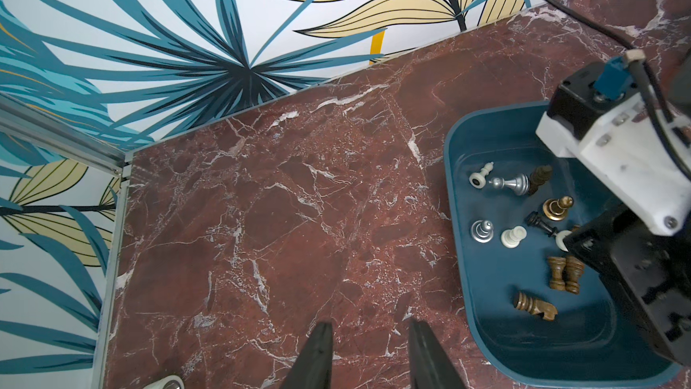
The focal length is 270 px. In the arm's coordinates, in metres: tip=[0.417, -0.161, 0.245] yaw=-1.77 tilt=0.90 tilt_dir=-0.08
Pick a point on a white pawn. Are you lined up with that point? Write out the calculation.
White pawn: at (511, 237)
Going straight down, the gripper lands at: (398, 316)
Gap right in the picture ≈ 0.127 m
Gap up in the picture ≈ 0.074 m
Picture right, in the arm's axes = (cos(yaw), sin(yaw)) = (cos(-1.77), sin(-1.77)) = (-0.198, -0.980)
Picture up, in the arm's axes = (-sin(yaw), cos(yaw)) = (0.980, -0.198)
Move = gap right × picture right + gap up × picture up = 0.127 × (-0.198, -0.980) + 0.074 × (0.980, -0.198) = (0.047, -0.139) m
Goal = tip + move = (0.417, -0.161) + (0.047, -0.139) = (0.464, -0.300) m
Length of the move = √(0.047² + (-0.139)²) = 0.147 m
Lined up (within 0.02 m)? 0.147 ≥ 0.02, so no
